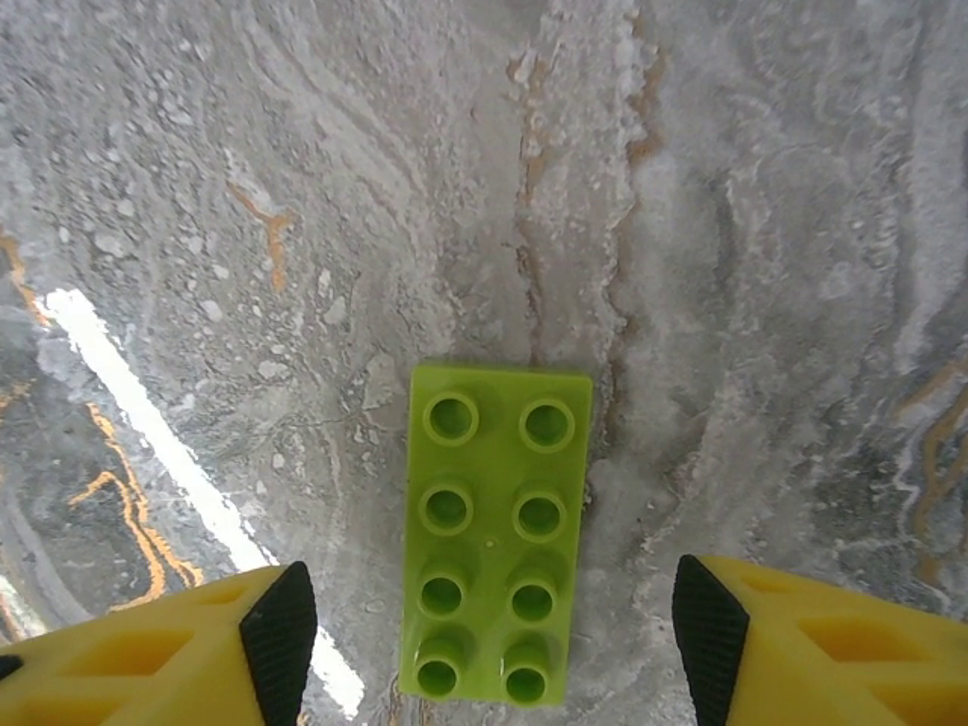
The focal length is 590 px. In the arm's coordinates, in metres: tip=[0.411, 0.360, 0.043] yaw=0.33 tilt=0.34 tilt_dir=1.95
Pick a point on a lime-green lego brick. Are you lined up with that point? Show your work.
Lime-green lego brick: at (492, 552)
Spot straight below the gripper: (493, 552)
Offset right in the picture ≈ 0.000 m
Offset up in the picture ≈ -0.001 m
Picture right, in the arm's axes = (cos(yaw), sin(yaw)) = (cos(0.33), sin(0.33)) = (0.946, 0.324)
Picture up, in the arm's axes = (-sin(yaw), cos(yaw)) = (-0.324, 0.946)
Move = offset right * picture right + offset up * picture up = 0.000 * (0.946, 0.324) + (-0.001) * (-0.324, 0.946) = (0.000, -0.001) m
Goal = tip + move = (0.411, 0.360) + (0.000, -0.001) = (0.411, 0.359) m
Distance to move = sqrt(0.000^2 + (-0.001)^2) = 0.001 m
Lined up (within 0.02 m)? 0.001 < 0.02, so yes
